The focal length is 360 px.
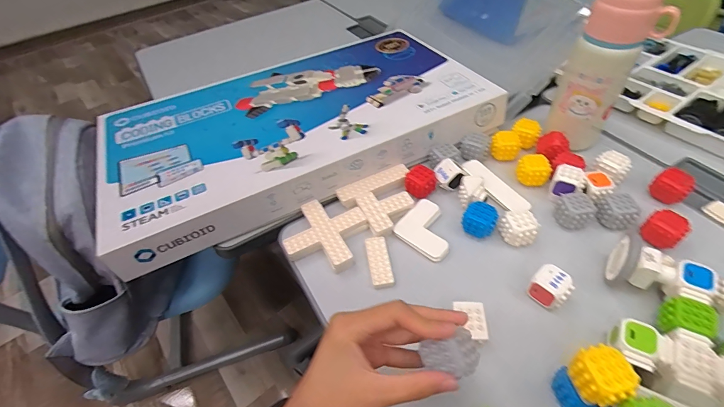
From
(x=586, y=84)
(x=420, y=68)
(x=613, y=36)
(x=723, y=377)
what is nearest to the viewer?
(x=723, y=377)

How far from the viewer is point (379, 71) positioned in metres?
0.594

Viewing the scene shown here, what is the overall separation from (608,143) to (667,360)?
13.54 inches

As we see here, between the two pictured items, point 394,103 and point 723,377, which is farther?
point 394,103

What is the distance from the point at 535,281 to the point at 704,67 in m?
0.580

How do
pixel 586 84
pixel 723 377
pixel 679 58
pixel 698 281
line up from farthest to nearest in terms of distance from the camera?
pixel 679 58
pixel 586 84
pixel 698 281
pixel 723 377

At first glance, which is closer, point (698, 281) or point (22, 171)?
point (698, 281)

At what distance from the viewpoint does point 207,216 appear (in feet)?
1.336

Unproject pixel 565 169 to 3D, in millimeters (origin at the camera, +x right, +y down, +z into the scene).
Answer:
(249, -42, 441)

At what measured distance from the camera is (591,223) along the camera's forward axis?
0.432 meters

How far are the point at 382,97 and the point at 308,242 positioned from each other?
0.254 m

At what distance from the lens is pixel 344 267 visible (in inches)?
16.37

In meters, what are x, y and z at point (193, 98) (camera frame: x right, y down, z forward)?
(-0.267, -0.165, 0.569)

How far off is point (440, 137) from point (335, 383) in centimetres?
35.9

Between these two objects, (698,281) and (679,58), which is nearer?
(698,281)

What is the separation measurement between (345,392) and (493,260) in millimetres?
239

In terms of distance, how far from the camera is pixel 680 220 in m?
0.394

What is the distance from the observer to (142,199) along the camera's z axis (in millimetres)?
422

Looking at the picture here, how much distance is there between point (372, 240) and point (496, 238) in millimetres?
148

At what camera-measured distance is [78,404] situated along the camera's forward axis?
899mm

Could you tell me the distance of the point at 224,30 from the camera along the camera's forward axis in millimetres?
884

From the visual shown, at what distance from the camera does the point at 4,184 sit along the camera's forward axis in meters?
0.457

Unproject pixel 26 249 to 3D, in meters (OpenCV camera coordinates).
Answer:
(-0.429, 0.059, 0.461)
